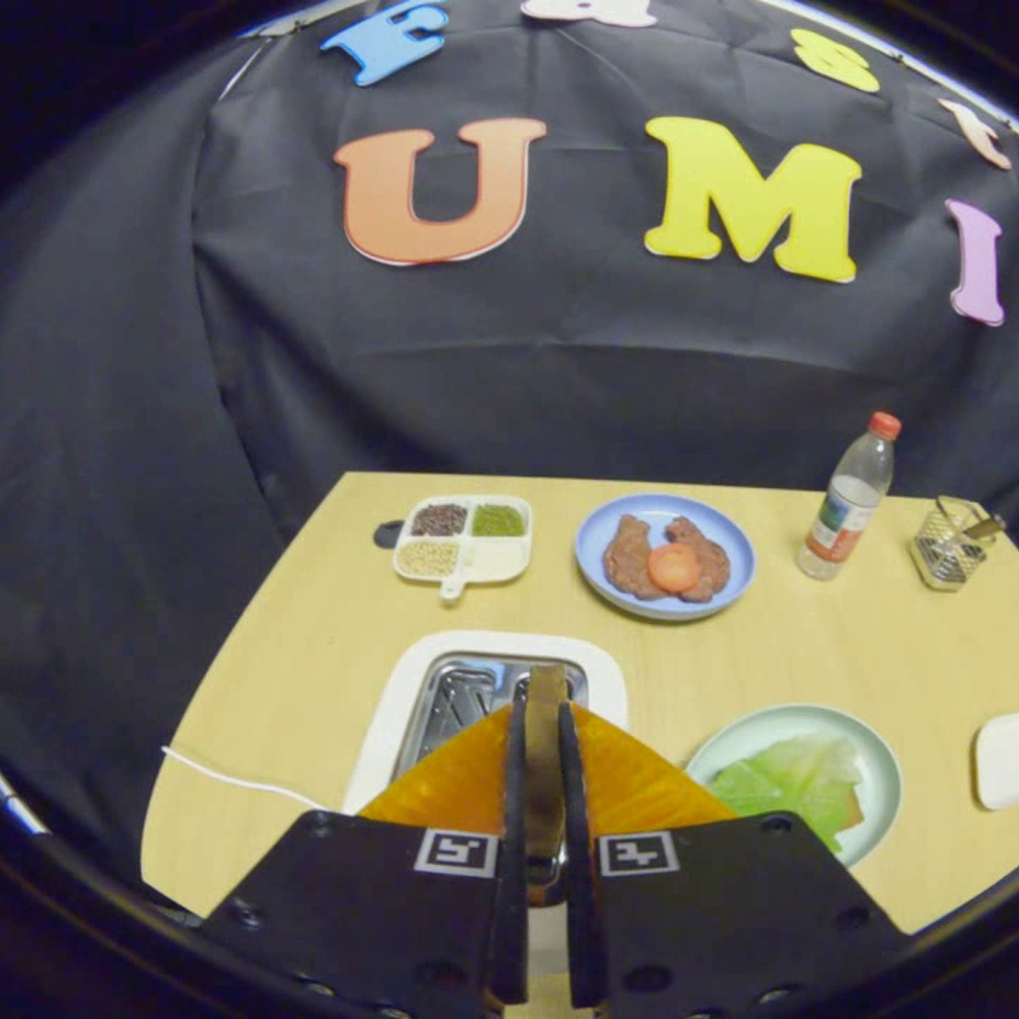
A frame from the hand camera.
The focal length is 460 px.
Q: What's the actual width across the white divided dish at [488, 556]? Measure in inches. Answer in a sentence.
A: I'd put it at 6.1 inches.
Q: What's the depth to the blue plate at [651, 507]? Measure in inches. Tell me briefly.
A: Estimated at 22.5 inches.
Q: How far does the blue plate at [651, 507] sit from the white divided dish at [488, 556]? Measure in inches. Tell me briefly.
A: 8.6 inches
